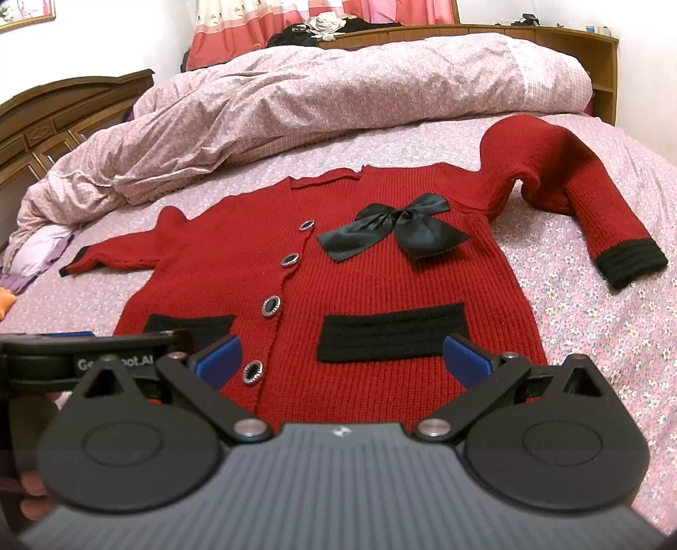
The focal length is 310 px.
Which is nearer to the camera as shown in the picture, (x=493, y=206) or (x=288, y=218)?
(x=493, y=206)

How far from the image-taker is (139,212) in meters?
0.688

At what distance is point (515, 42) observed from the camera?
0.728 m

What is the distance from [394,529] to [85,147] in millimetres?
1164

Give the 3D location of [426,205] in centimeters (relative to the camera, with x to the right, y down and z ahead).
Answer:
(10.2, -6.9, 36.9)

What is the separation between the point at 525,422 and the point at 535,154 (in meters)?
0.330

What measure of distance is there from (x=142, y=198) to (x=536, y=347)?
883 millimetres

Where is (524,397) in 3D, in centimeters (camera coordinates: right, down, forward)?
(5.5, 4.0, 7.8)

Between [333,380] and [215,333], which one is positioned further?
[215,333]

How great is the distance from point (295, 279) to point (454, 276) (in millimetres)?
157

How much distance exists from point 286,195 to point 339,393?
364 millimetres

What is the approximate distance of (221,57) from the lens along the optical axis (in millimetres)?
2152

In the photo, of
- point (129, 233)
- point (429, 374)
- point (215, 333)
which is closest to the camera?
point (429, 374)

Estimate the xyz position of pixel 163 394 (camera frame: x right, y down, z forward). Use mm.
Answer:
(-52, 38, 76)

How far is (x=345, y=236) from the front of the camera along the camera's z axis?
0.361m

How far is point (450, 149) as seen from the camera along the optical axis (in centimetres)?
53.2

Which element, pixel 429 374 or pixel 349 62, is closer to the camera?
pixel 429 374

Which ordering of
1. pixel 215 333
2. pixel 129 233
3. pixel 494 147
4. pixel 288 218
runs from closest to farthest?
pixel 215 333
pixel 494 147
pixel 288 218
pixel 129 233

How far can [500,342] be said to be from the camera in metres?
0.209

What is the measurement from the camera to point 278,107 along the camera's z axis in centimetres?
63.1

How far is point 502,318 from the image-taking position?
0.223 metres

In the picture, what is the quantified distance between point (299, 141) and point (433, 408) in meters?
0.642

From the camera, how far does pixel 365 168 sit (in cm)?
50.9
